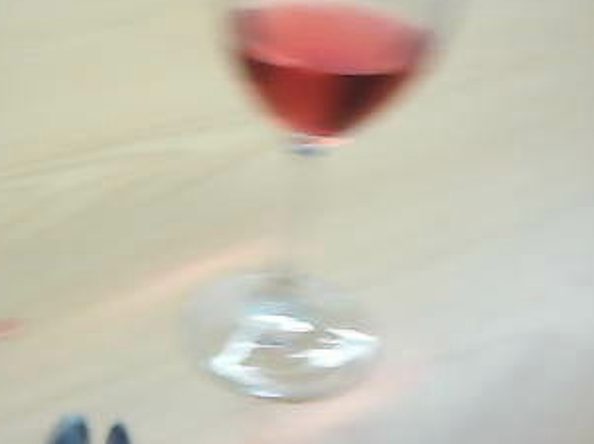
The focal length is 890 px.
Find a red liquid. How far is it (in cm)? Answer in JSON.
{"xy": [326, 62], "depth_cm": 26.6}
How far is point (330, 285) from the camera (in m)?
0.40
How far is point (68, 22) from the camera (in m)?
0.67
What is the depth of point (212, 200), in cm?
45.6
